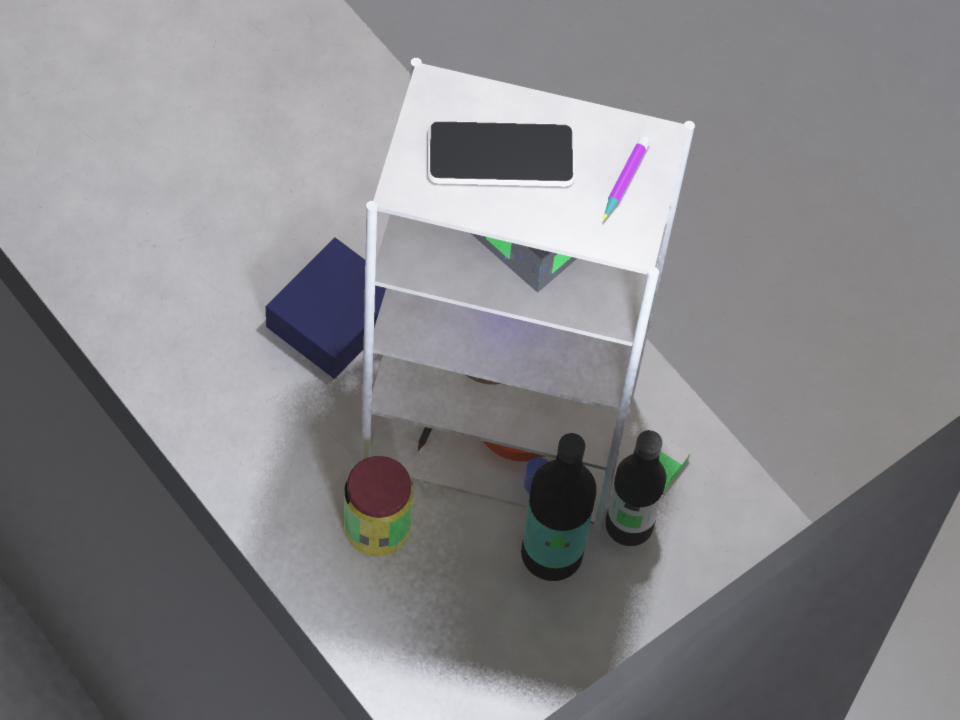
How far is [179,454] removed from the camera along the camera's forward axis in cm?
322.6

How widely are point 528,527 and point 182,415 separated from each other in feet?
1.554

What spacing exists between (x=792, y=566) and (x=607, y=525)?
59.7 cm

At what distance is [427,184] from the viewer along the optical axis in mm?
2686

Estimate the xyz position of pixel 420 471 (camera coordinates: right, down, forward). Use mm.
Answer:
(-73, 137, 3222)

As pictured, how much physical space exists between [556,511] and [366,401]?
0.259 meters

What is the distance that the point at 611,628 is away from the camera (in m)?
3.147

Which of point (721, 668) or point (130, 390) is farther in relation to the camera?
point (130, 390)

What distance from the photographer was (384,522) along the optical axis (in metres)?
3.081

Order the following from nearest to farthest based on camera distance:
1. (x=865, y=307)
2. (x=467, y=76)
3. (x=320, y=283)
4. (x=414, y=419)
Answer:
(x=467, y=76) < (x=414, y=419) < (x=320, y=283) < (x=865, y=307)

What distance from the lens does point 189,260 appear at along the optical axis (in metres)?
3.353

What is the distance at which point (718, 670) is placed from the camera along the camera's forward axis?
2.764m

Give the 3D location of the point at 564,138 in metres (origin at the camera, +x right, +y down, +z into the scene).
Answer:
(0.088, -0.230, 2.710)

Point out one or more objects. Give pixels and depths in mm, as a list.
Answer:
- jar (378, 506): 3068 mm

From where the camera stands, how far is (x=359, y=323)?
3.259 metres

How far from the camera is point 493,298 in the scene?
280.6 cm

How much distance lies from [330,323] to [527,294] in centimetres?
50.6
